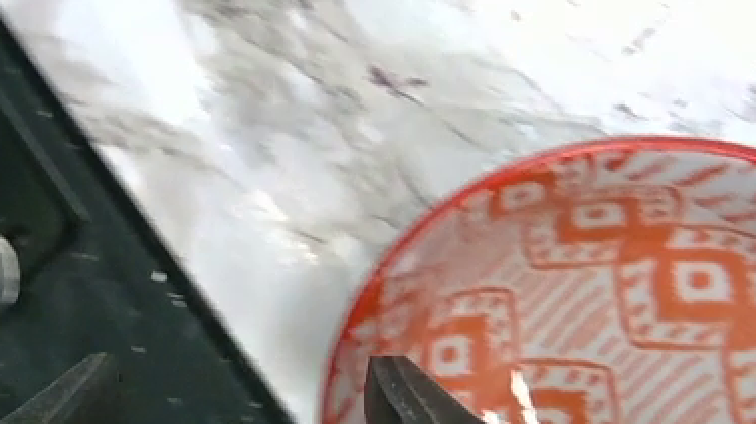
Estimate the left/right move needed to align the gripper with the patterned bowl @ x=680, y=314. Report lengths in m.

0.096 m to the right.

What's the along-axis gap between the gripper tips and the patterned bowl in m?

About 0.021 m.

